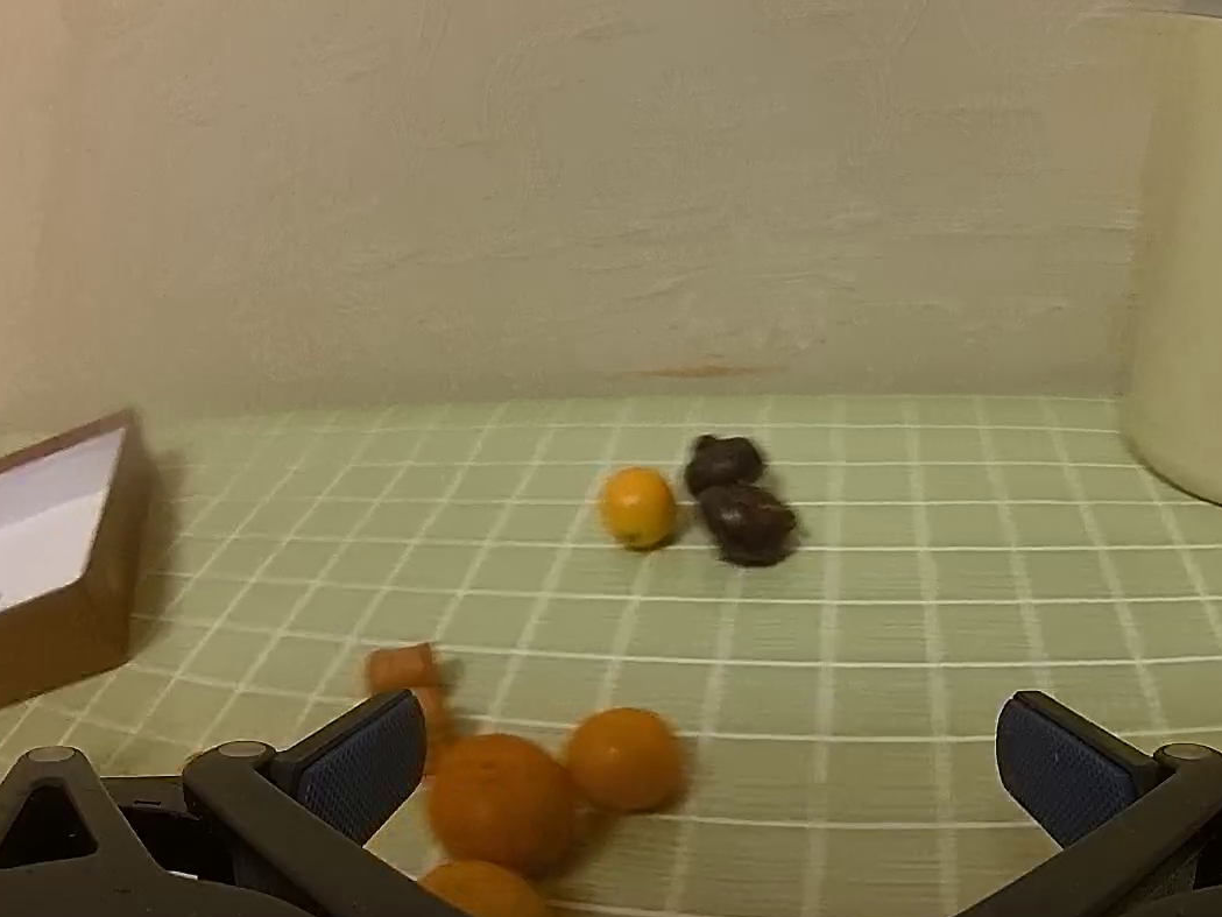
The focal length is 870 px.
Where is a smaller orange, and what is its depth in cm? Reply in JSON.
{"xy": [634, 500], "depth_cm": 35.4}
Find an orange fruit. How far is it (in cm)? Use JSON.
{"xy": [621, 753], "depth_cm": 23.8}
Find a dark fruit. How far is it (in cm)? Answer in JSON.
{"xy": [718, 458], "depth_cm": 37.1}
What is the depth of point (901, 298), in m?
0.464
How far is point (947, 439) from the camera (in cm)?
42.1
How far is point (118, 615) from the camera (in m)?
0.324
